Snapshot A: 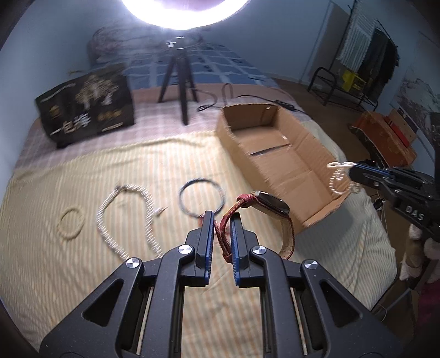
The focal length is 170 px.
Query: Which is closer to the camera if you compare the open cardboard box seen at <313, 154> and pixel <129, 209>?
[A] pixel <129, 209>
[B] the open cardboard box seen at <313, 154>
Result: A
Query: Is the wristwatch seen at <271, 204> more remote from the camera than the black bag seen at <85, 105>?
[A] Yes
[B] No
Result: B
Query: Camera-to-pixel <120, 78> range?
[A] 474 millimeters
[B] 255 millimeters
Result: B
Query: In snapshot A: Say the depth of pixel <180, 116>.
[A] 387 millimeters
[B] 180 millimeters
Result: A
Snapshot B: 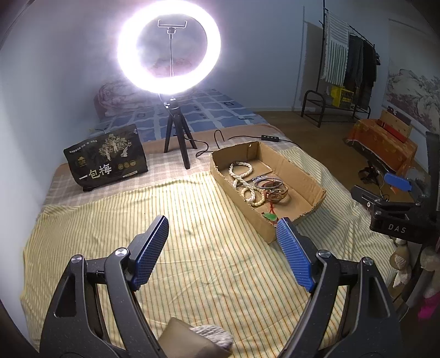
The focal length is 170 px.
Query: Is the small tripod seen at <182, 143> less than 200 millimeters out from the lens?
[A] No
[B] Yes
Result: A
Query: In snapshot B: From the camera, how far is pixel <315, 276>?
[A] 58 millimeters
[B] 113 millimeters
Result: A
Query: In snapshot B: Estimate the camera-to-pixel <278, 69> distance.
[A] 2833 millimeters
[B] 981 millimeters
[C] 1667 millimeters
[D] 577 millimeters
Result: C
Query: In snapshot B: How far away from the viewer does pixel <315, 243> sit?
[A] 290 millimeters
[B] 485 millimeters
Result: A
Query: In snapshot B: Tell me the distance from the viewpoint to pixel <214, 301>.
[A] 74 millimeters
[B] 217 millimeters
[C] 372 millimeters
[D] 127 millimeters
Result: B
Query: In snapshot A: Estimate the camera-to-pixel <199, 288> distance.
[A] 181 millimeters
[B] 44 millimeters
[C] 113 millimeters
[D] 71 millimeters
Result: A
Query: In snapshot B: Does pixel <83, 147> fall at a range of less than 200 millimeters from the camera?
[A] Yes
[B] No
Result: B
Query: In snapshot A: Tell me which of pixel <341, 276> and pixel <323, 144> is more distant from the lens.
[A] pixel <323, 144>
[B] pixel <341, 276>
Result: A
